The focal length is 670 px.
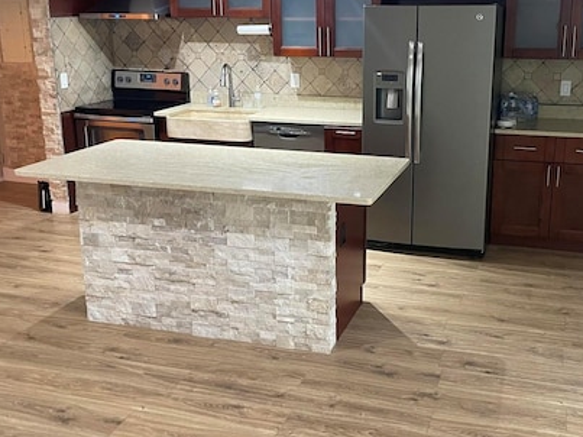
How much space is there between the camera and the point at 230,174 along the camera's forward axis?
129 inches

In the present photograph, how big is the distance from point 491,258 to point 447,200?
52cm

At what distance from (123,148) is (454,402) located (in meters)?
2.34

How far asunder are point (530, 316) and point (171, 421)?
80.5 inches

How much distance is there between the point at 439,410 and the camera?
2871mm

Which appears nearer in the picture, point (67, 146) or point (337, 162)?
point (337, 162)

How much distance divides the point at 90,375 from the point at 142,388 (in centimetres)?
31

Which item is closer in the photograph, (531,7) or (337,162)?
(337,162)

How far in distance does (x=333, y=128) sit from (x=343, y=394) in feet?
7.75

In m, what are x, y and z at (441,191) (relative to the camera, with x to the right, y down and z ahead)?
(1.04, -0.18, 4.53)

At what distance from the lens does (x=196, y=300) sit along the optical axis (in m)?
3.59

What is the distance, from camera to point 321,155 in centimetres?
366

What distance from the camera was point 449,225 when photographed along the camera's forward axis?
4569 millimetres

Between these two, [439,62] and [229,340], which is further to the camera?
[439,62]

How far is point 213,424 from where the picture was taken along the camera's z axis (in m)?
2.85

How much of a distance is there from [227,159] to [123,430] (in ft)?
4.74

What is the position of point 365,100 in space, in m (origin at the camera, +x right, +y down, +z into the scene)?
(0.51, -0.82, 4.56)

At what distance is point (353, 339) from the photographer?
3509 mm

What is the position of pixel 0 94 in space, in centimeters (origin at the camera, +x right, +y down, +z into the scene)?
(-284, -122, 675)

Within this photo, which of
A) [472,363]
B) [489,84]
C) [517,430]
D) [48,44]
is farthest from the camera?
[48,44]

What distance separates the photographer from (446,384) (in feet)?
10.0

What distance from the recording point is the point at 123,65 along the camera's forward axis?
620 centimetres

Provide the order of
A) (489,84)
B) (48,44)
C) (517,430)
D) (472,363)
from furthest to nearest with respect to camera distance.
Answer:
(48,44) > (489,84) > (472,363) > (517,430)
